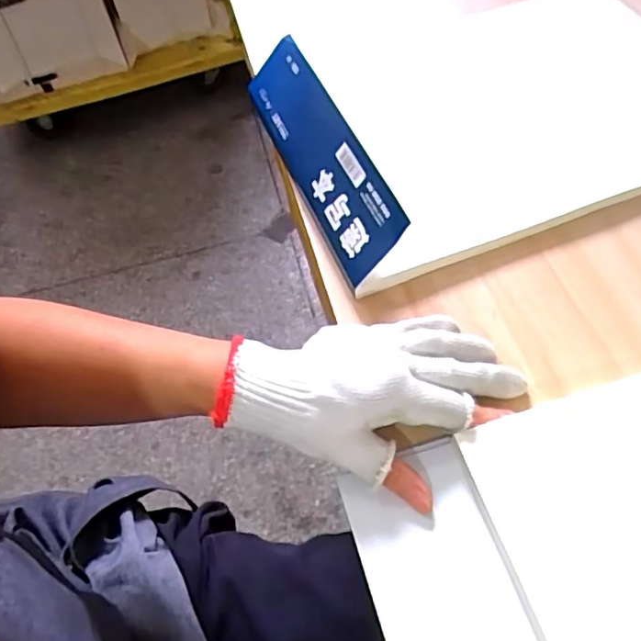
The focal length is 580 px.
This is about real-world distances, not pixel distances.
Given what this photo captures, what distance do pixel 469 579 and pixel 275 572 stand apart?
0.588 ft

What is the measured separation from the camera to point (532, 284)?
1.394 feet

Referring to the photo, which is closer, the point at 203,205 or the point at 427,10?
the point at 427,10

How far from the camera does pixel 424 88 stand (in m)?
0.95

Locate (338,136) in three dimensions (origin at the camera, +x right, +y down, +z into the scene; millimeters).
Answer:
(14, -144, 453)

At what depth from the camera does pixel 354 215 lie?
42.6 centimetres

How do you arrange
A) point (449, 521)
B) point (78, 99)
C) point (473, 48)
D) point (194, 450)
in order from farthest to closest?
point (78, 99)
point (194, 450)
point (473, 48)
point (449, 521)

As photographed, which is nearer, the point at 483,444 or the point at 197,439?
the point at 483,444

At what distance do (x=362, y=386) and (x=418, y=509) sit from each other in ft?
0.26

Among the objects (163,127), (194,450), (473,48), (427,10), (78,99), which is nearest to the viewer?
(427,10)

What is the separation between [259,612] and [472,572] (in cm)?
17.9

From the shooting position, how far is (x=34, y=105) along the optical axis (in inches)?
63.72

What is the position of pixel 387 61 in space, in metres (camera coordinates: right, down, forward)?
(0.106, -0.407, 0.912)

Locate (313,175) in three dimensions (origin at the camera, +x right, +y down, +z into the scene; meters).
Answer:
(-0.006, -0.117, 0.470)

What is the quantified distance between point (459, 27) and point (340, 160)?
1.699 feet

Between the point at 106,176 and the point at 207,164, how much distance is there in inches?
12.23

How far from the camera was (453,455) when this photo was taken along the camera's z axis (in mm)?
354

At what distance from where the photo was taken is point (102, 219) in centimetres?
164.4

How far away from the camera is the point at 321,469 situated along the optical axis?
1.20 meters

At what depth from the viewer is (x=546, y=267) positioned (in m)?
0.43

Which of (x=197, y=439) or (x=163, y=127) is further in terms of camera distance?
(x=163, y=127)

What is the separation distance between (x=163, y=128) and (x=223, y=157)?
0.28 m

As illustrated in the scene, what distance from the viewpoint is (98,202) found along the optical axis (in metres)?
1.66
